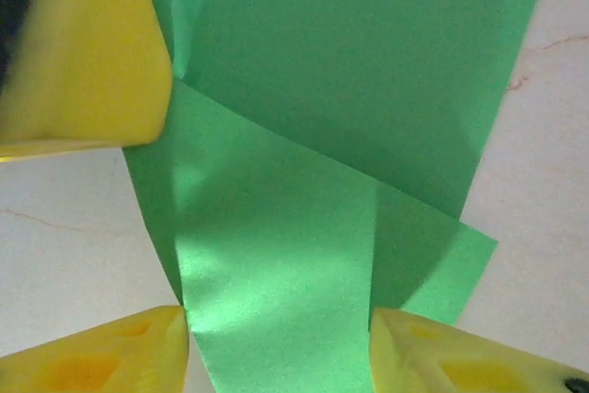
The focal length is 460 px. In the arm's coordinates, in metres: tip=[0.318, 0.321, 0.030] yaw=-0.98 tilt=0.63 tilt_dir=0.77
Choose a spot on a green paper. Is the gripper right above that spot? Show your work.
Green paper: pixel (272, 229)
Where the gripper would land: (288, 317)
Error right in the image ≈ -0.003 m
Error up in the image ≈ 0.020 m
Image right, in the arm's axes = (cos(yaw), sin(yaw)) = (cos(-0.98), sin(-0.98)) = (0.557, -0.830)
Image up, in the arm's axes = (-sin(yaw), cos(yaw)) = (0.830, 0.557)
Move = error right * image right + error up * image up = -0.003 * (0.557, -0.830) + 0.020 * (0.830, 0.557) = (0.015, 0.014) m
Goal = tip + move = (0.318, 0.321) + (0.015, 0.014) = (0.333, 0.335) m
Distance to move = sqrt(0.015^2 + 0.014^2) = 0.021 m
Lined up (within 0.02 m)? 0.021 >= 0.02, so no
